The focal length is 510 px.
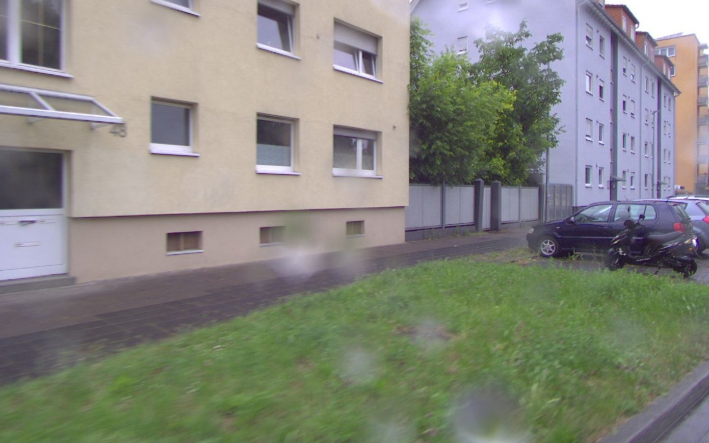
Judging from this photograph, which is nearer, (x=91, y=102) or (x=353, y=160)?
(x=91, y=102)

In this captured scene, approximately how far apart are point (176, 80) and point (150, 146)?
1329 millimetres

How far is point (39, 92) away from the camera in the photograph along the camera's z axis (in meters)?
7.43

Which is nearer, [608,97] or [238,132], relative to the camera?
[238,132]

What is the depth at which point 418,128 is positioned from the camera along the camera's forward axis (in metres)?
16.5

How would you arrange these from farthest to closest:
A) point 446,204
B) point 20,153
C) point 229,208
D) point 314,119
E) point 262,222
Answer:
point 446,204, point 314,119, point 262,222, point 229,208, point 20,153

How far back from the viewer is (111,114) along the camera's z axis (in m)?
7.77

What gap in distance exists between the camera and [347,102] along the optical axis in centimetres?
1304

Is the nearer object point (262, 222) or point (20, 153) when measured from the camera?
point (20, 153)

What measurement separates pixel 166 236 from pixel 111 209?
47.8 inches

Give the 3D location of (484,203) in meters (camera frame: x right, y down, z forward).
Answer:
(5.07, -0.70, 19.92)

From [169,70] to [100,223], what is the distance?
2.96 meters

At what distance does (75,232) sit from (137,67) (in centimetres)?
293

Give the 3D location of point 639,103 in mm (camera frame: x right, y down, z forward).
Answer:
(22858, -9113, 40838)

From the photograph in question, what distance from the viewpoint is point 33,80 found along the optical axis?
7.44 meters

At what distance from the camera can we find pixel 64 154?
26.1 ft

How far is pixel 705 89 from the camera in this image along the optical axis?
77.1 meters

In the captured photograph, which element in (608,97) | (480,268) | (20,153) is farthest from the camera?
(608,97)

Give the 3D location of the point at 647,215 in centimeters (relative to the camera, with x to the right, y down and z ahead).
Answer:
(567, -13, 1000)

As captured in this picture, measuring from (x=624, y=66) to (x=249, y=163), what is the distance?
3547 cm

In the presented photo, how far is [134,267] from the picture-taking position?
8.93 metres

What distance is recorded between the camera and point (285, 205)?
11576 mm

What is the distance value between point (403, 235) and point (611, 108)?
25543 mm
